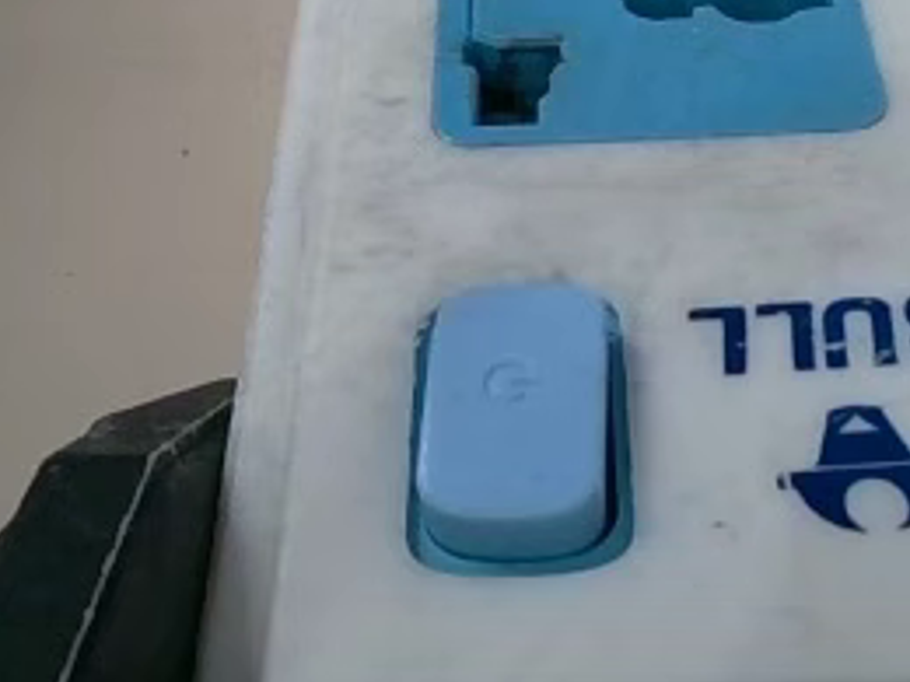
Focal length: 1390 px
How far is the blue switch at column 523, row 358 from where the picture was taken? -> Approximately 8.0 centimetres
How wide does the blue switch at column 523, row 358 measure? -> Approximately 1.1 centimetres
Range to the power strip at column 701, row 543? -> Approximately 7.5 centimetres
What's the spatial distance between the blue switch at column 523, row 358 and the power strip at column 701, row 543? -> Approximately 1.5 centimetres
